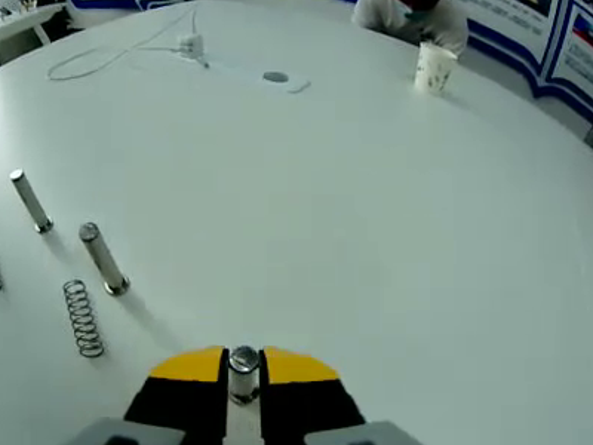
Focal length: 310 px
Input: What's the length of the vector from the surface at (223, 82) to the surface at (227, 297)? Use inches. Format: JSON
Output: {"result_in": 12.8}
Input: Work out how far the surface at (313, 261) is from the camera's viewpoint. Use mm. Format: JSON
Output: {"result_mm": 219}
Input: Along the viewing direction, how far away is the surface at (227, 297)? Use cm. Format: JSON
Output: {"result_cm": 19.0}
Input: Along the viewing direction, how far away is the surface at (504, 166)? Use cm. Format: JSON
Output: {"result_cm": 36.7}
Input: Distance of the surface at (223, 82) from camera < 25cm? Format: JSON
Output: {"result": false}
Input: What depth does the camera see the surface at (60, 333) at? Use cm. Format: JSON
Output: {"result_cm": 14.6}
